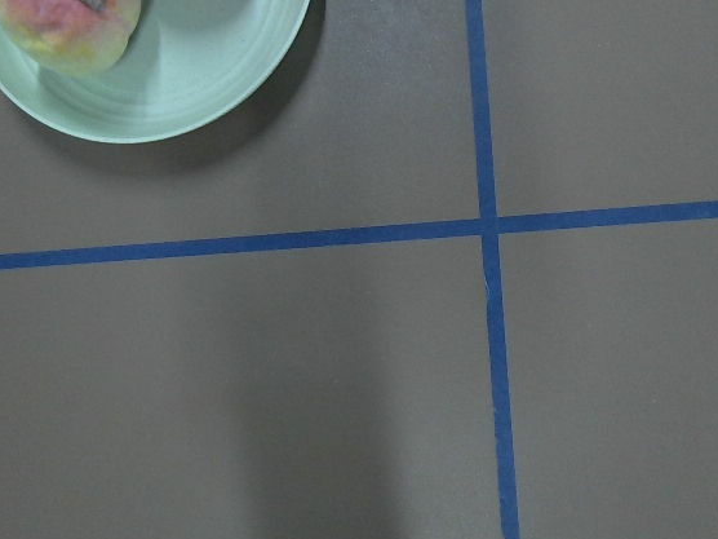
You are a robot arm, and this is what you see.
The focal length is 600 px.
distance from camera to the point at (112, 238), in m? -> Around 0.38 m.
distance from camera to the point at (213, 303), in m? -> Around 0.38 m.
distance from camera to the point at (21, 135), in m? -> Around 0.39 m.
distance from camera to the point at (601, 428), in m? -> Around 0.36 m.
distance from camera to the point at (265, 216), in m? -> Around 0.38 m.
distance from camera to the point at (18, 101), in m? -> Around 0.36 m.
